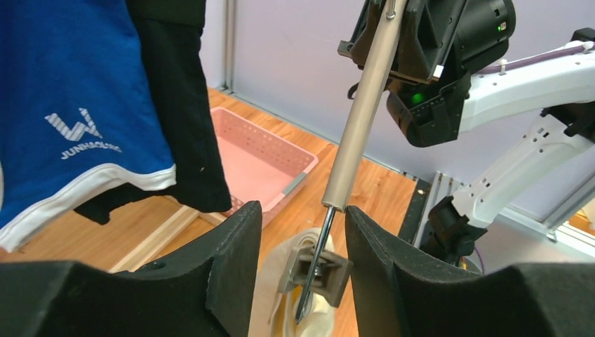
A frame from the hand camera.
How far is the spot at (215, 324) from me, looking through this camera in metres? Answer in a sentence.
The estimated depth of the spot at (215, 324) from the camera is 0.078 metres.
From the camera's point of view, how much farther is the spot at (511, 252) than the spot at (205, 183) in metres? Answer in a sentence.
Behind the spot at (205, 183), at a greater camera distance, sits the spot at (511, 252), by 0.389 metres.
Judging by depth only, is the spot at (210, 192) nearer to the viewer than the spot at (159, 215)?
yes
